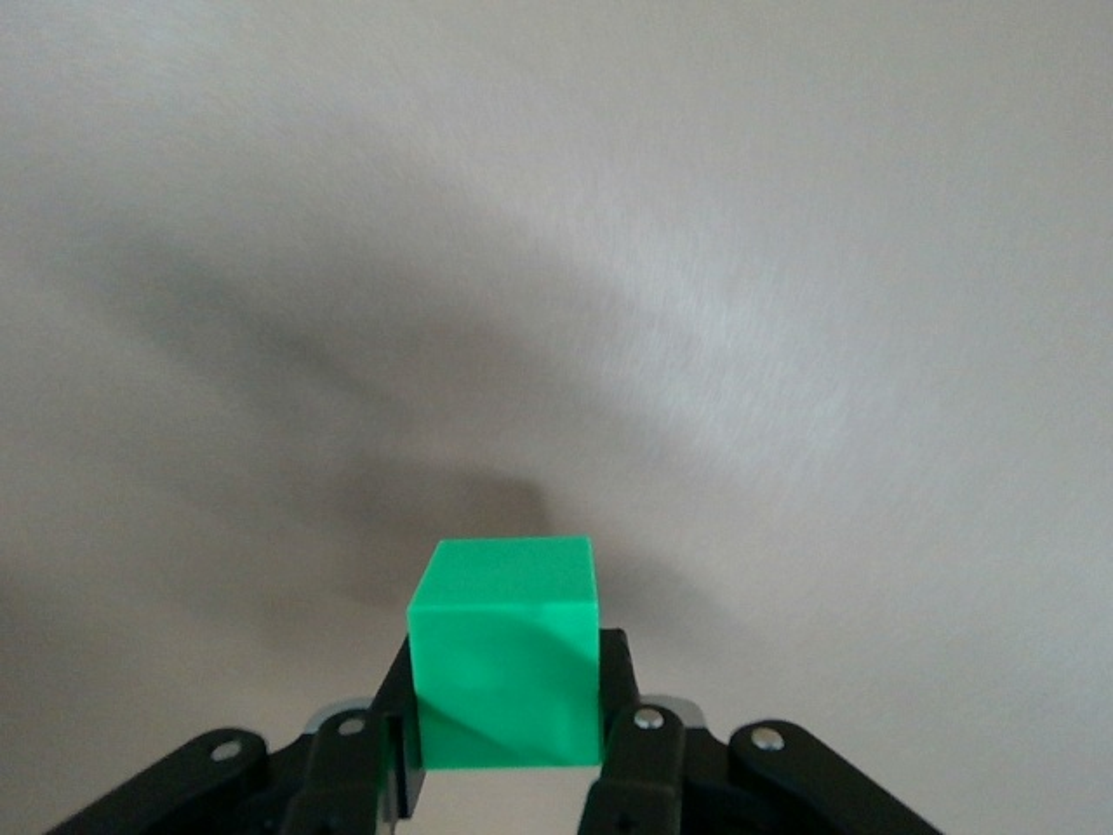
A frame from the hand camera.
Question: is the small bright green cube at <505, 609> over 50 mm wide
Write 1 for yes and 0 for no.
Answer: 0

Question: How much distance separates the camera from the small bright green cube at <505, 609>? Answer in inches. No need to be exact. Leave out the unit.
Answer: 5

